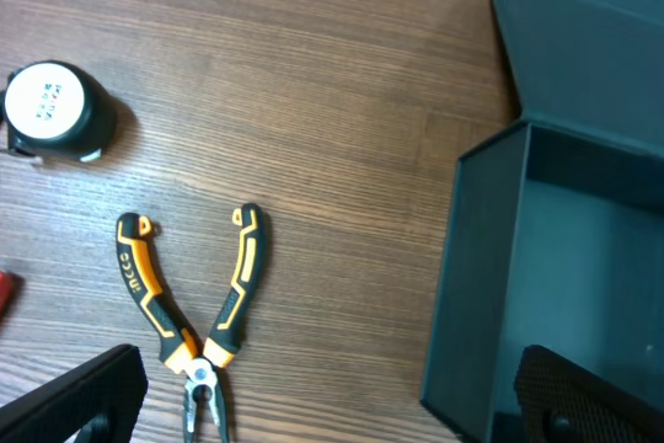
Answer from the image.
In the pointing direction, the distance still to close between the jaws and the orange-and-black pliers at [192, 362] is 108 mm.
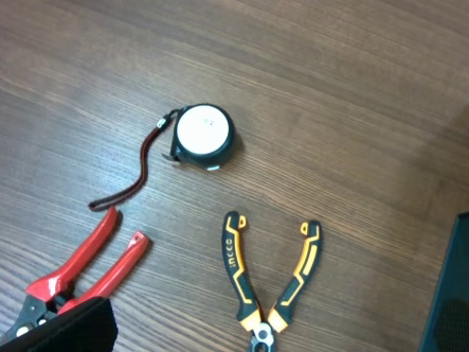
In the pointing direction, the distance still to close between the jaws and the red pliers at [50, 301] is 138 mm.
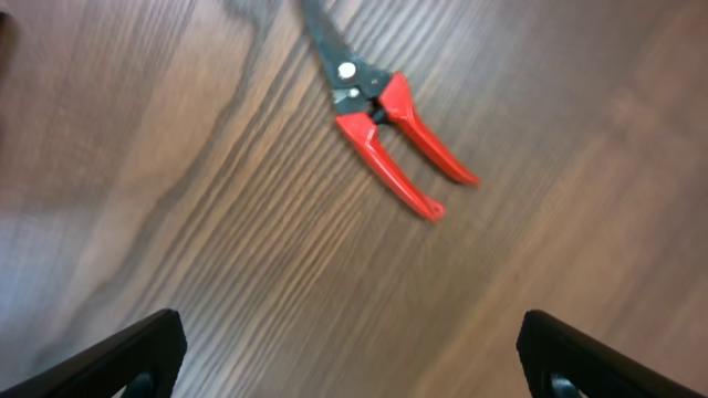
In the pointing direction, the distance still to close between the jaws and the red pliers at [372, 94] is 161 mm.
